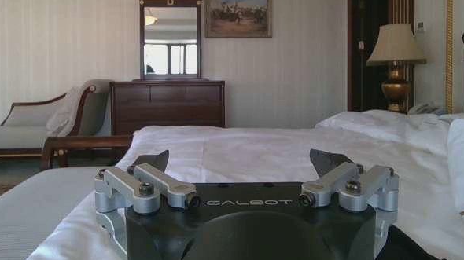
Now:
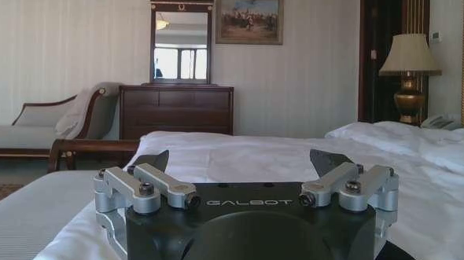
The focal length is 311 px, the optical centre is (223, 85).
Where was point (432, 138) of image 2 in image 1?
[415, 123]
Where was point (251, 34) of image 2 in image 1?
[240, 27]
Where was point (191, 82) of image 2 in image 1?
[182, 77]
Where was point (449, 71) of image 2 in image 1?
[433, 59]
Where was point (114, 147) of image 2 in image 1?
[107, 143]
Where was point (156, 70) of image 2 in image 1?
[147, 66]
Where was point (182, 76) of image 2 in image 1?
[173, 71]
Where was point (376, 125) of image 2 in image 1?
[364, 113]
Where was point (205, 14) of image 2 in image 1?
[194, 9]
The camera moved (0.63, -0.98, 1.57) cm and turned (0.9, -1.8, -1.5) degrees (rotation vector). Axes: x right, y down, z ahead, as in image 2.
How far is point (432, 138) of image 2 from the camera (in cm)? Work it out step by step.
Match in image 1: (415, 123)
Lens distortion: small
Corrected for the turn = (415, 123) rotated by (-0.9, 1.8, 1.5) degrees = (428, 134)
Parallax in x = 428 - 432 = -4 px, too small to triangulate
Depth by eye: about 138.8 cm
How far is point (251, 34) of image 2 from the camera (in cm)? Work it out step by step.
Match in image 1: (240, 27)
Lens distortion: small
Corrected for the turn = (240, 27) rotated by (-0.9, 1.8, 1.5) degrees = (251, 33)
Parallax in y = 33 - 34 = -1 px, too small to triangulate
Depth by eye: about 370.3 cm
